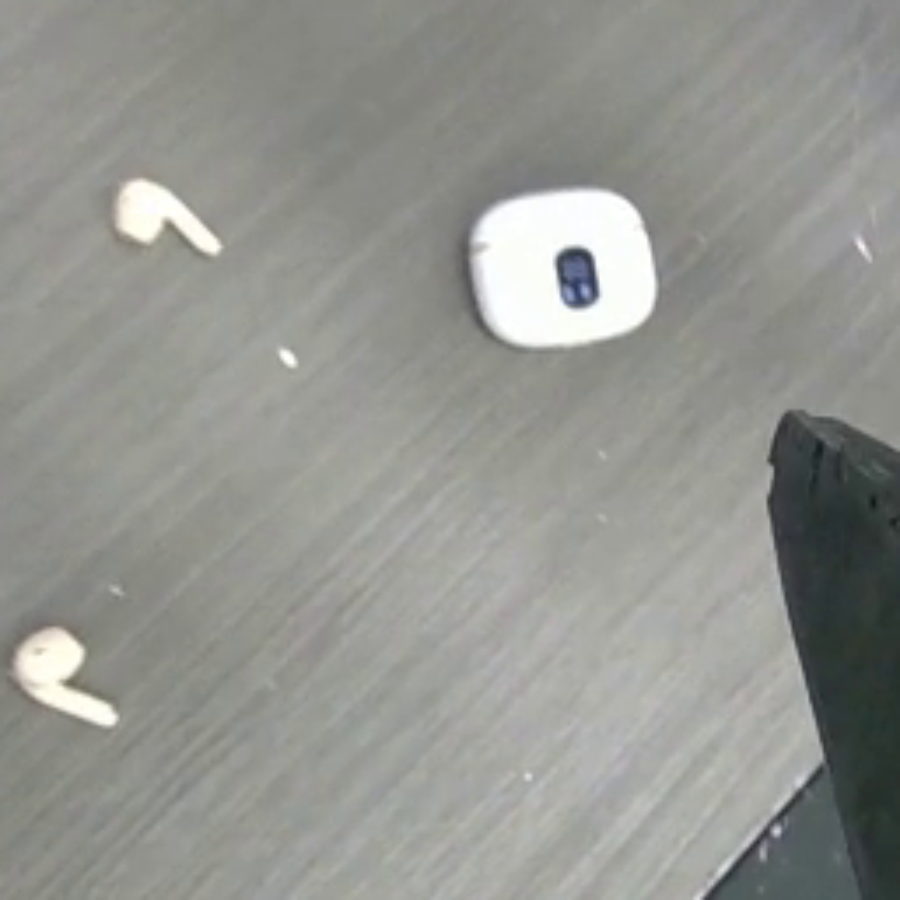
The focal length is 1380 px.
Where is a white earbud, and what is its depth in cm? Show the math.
Pixel: (145, 208)
Opposite edges: (113, 206), (206, 224)
Apparent span = √((206 - 113)² + (224 - 206)²) = 95 px
Actual span ≈ 2.7 cm
Depth = focal length · actual span / apparent span = 1380 · 2.7 / 95 = 39.2 cm
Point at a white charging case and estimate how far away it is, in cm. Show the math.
Pixel: (558, 260)
Opposite edges: (475, 281), (652, 256)
Apparent span = √((652 - 475)² + (281 - 256)²) = 179 px
Actual span ≈ 5.2 cm
Depth = focal length · actual span / apparent span = 1380 · 5.2 / 179 = 40.1 cm
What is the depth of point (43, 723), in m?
0.364
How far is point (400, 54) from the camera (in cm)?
42.7
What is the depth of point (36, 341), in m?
0.388
